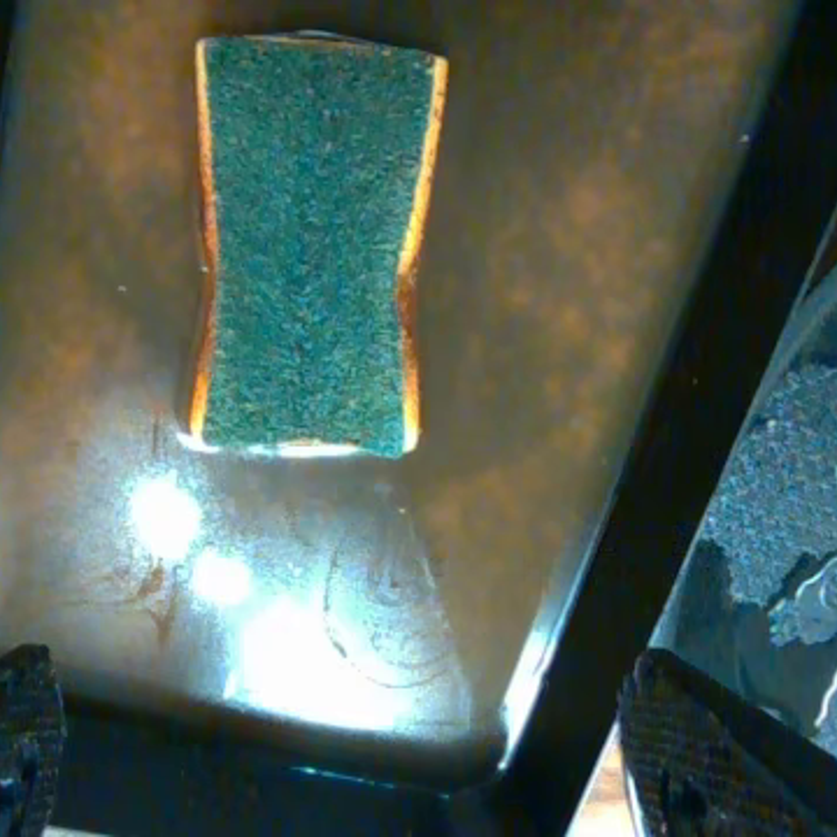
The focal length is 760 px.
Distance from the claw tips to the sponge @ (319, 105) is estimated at 11.3 cm.
